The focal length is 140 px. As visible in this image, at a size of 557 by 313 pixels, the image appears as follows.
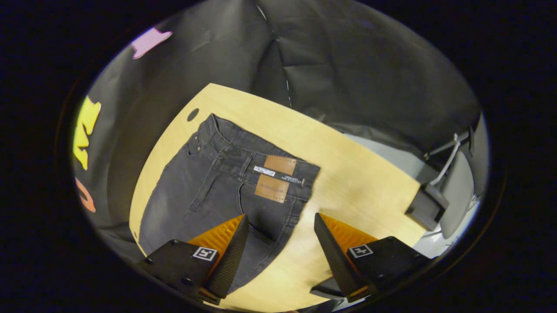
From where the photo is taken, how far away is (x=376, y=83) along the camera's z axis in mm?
457

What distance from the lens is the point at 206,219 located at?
0.189 m

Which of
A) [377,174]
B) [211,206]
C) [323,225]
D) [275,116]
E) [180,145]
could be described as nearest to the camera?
[323,225]

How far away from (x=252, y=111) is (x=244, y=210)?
0.215m

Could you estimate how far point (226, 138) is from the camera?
0.244 metres

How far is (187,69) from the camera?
0.328 m

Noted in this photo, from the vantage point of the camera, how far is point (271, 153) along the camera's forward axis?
211 mm

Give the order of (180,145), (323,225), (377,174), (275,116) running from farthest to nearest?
1. (180,145)
2. (275,116)
3. (377,174)
4. (323,225)

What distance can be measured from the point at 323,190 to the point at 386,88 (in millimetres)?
704

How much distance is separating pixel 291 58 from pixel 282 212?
2.487 feet

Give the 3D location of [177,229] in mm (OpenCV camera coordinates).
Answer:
(-210, 162, 196)

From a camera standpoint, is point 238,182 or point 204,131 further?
point 204,131

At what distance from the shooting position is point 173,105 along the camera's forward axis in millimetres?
393

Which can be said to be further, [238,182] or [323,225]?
[238,182]

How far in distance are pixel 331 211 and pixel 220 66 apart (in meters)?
0.645

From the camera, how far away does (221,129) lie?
0.258 metres

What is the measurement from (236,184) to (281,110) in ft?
0.563

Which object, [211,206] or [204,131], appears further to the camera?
[204,131]

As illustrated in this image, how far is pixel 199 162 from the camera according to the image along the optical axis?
9.37 inches

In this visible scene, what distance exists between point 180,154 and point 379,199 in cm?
39.9

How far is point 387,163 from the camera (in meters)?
0.160

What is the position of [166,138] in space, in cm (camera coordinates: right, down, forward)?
(-40.0, -8.4, 36.9)

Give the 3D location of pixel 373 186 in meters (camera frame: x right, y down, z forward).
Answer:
(0.128, 0.041, 0.156)
